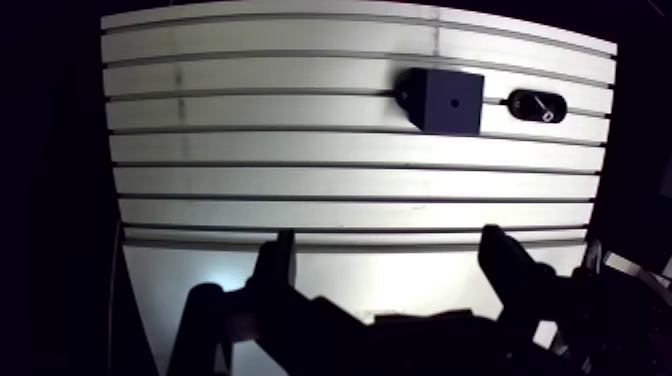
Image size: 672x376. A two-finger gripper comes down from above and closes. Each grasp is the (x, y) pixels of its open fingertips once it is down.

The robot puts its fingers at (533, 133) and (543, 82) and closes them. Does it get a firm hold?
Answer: Yes

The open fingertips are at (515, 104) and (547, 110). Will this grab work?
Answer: No

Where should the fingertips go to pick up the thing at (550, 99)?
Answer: [[531, 133], [552, 82]]

